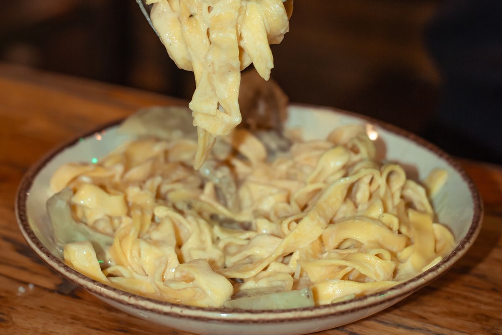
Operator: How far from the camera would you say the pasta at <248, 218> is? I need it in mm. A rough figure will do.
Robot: 525
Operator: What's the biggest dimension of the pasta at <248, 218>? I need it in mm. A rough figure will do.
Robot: 228
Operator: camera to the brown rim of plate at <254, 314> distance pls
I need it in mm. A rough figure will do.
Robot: 383
